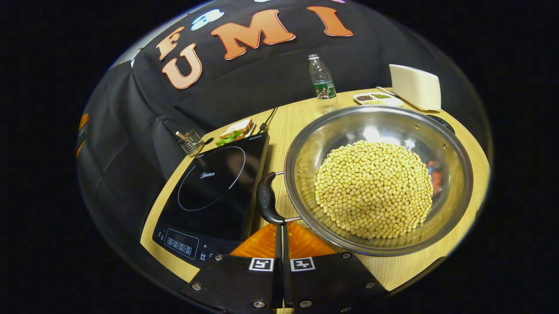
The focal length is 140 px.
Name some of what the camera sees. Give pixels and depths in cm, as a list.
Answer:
- pot (378, 179): 17.5 cm
- induction cooktop (214, 189): 24.0 cm
- table (293, 122): 44.7 cm

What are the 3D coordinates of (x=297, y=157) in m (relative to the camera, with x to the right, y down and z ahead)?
(0.025, -0.005, 0.201)

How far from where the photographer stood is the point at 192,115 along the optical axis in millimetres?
739

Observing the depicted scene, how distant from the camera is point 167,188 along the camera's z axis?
1.363 ft

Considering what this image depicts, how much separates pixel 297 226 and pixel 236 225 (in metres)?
0.092

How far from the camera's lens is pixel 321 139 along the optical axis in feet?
0.801

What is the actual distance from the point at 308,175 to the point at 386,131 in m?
0.191

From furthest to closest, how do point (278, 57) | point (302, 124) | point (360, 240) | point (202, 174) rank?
1. point (278, 57)
2. point (302, 124)
3. point (202, 174)
4. point (360, 240)

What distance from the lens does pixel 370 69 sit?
45.6 centimetres

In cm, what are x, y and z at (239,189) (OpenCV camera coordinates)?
(-6.5, 5.4, 21.8)

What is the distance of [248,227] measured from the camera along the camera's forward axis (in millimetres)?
166

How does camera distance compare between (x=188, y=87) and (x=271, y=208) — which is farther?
(x=188, y=87)

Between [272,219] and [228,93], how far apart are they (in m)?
0.738

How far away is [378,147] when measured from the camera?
0.217 meters

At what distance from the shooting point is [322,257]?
67mm

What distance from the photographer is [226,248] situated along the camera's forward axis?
14.1 cm

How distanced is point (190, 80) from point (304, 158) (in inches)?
32.05

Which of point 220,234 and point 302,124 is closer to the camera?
point 220,234
